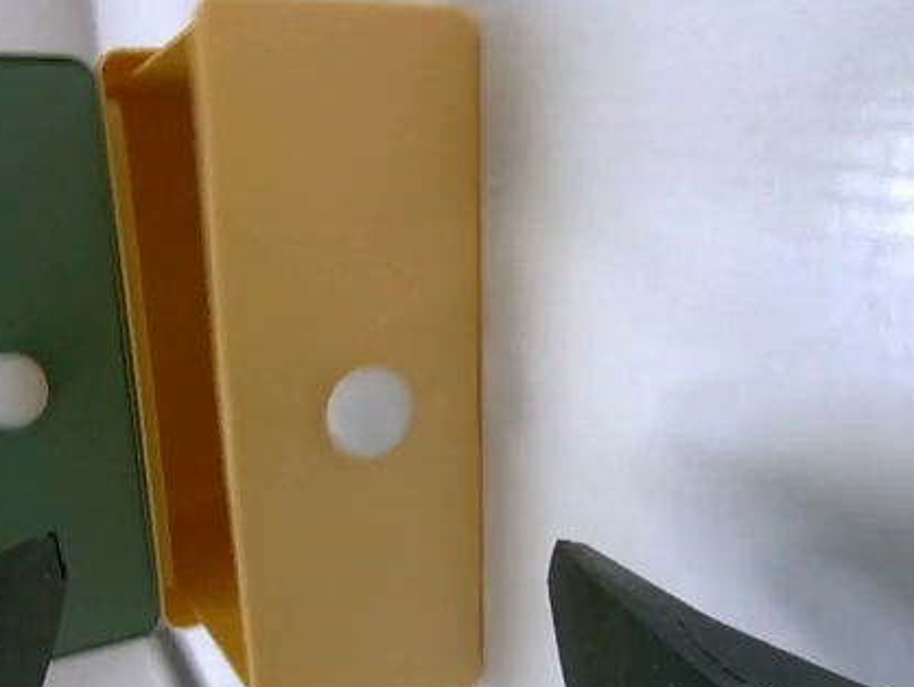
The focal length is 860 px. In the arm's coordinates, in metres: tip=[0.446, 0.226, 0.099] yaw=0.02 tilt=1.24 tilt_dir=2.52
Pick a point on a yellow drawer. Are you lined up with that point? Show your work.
Yellow drawer: at (296, 138)
Going straight down, the gripper lands at: (645, 504)
Gap right in the image ≈ -0.058 m
Gap up in the image ≈ 0.074 m
Image right, in the arm's axes = (cos(yaw), sin(yaw)) = (cos(0.02), sin(0.02)) = (1.000, 0.020)
Image up, in the arm's axes = (-sin(yaw), cos(yaw)) = (-0.020, 1.000)
Move = gap right · image right + gap up · image up = -0.058 · (1.000, 0.020) + 0.074 · (-0.020, 1.000) = (-0.059, 0.073) m
Goal = tip + move = (0.446, 0.226) + (-0.059, 0.073) = (0.387, 0.299) m
Distance to move = √((-0.059)² + 0.073²) = 0.094 m
Lined up (within 0.02 m)? 0.094 ≥ 0.02, so no
